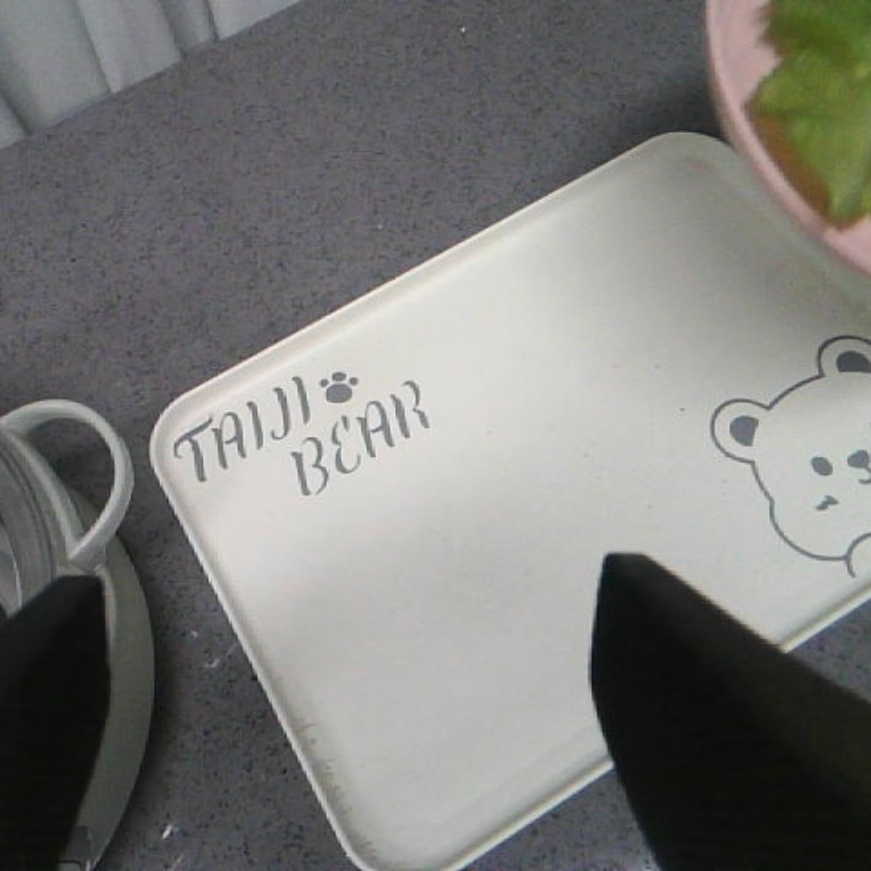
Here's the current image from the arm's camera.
Is the tray at [639, 367] to the right of the fingers?
a: Yes b: No
a
Toward the tray at [639, 367]: must the lettuce leaf shift left or right in the frame?
a: left b: right
a
moving the gripper 200 mm forward: do the fingertips end up short of the tray at [639, 367]?
a: No b: Yes
b
Is the lettuce leaf down or up from the tray at [639, 367], going by the image?
a: up b: down
a
Would 100 mm of travel straight ahead put the fingertips short of the lettuce leaf?
a: Yes b: No
a
